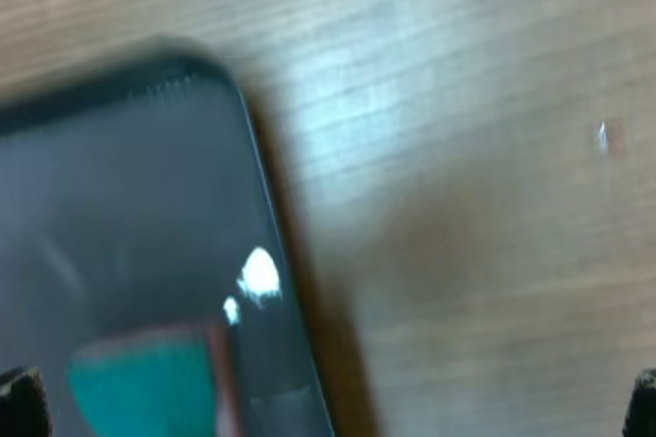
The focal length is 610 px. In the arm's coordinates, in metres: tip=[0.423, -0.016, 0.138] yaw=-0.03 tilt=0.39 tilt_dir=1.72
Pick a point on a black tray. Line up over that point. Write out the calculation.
Black tray: pixel (49, 225)
Where the gripper would land: (362, 251)
Offset right in the image ≈ -0.128 m
Offset up in the image ≈ 0.007 m
Image right, in the arm's axes = (cos(yaw), sin(yaw)) = (cos(-0.03), sin(-0.03)) = (1.000, -0.030)
Image up, in the arm's axes = (-sin(yaw), cos(yaw)) = (0.030, 1.000)
Move = offset right · image right + offset up · image up = -0.128 · (1.000, -0.030) + 0.007 · (0.030, 1.000) = (-0.128, 0.011) m
New position = tip + move = (0.423, -0.016) + (-0.128, 0.011) = (0.295, -0.005) m
Length of the move = √((-0.128)² + 0.011²) = 0.128 m
Lined up before the move (within 0.02 m)? 0.128 ≥ 0.02, so no
